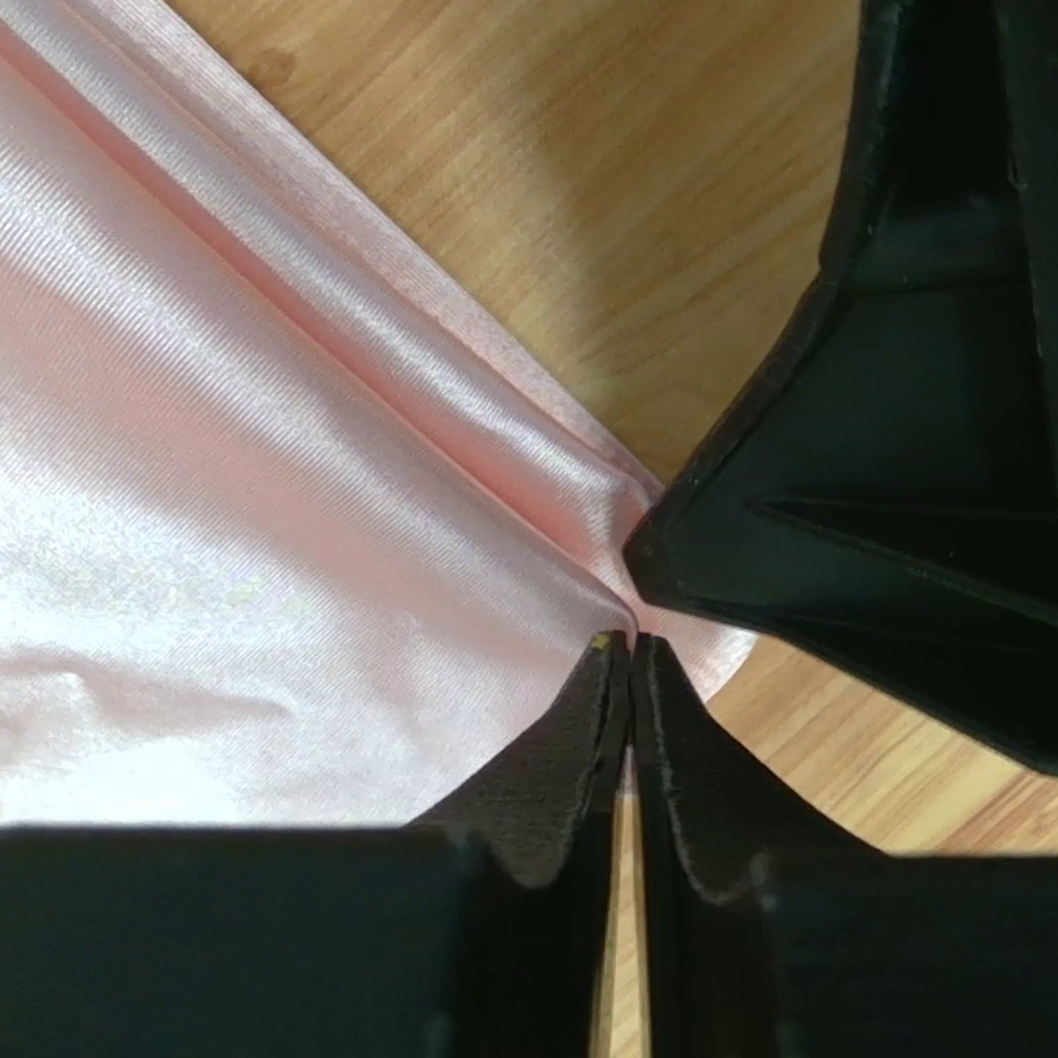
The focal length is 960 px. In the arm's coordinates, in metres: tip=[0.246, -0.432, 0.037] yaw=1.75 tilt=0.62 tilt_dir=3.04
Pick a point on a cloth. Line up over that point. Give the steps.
Cloth: at (160, 512)
Spot straight below the gripper: (604, 604)
Offset right in the image ≈ -0.073 m
Offset up in the image ≈ 0.020 m
Image right, in the arm's axes = (cos(yaw), sin(yaw)) = (cos(1.75), sin(1.75)) = (-0.178, 0.984)
Image up, in the arm's axes = (-sin(yaw), cos(yaw)) = (-0.984, -0.178)
Move = offset right × image right + offset up × image up = -0.073 × (-0.178, 0.984) + 0.020 × (-0.984, -0.178) = (-0.007, -0.075) m
Goal = tip + move = (0.246, -0.432) + (-0.007, -0.075) = (0.239, -0.507) m
Length of the move = √((-0.007)² + (-0.075)²) = 0.075 m
Lined up before the move (within 0.02 m)? 0.075 ≥ 0.02, so no
